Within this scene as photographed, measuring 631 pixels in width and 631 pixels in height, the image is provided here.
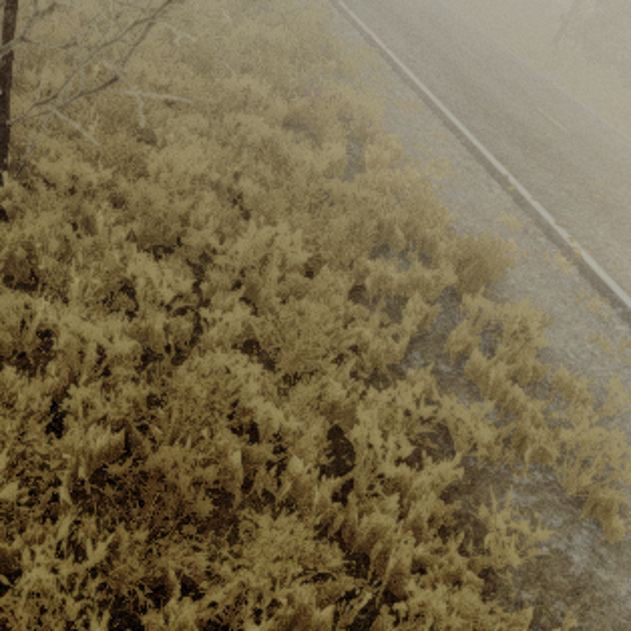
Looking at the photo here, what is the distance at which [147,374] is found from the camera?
16.6 feet

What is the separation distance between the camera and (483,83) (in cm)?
1531

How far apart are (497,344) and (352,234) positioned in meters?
1.95

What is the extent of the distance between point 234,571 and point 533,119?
13.1 metres

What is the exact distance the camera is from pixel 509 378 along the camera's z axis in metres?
6.08

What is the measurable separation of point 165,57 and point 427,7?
1677cm

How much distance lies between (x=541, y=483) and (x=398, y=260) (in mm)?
3112

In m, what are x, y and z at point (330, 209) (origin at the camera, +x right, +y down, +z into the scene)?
(0.19, -1.11, 6.65)

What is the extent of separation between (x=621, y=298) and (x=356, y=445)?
4.96 m

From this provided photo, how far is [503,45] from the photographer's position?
2377 centimetres

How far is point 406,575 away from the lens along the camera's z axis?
159 inches

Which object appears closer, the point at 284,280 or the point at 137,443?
the point at 137,443

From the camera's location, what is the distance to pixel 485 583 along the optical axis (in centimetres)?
434

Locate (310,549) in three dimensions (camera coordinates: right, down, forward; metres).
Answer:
(0.00, 1.32, 3.78)

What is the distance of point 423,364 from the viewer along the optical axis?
5957 mm

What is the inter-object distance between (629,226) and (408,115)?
4558mm

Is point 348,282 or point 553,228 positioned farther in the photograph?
point 553,228

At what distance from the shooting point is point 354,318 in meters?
6.38

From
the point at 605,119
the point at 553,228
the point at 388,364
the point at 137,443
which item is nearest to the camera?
the point at 137,443

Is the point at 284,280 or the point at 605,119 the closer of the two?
the point at 284,280

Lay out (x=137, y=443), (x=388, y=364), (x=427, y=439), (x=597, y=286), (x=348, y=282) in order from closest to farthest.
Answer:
(x=137, y=443), (x=427, y=439), (x=388, y=364), (x=348, y=282), (x=597, y=286)

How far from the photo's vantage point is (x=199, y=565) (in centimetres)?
373

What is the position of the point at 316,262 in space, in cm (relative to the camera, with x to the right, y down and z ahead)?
(5, -59, 695)
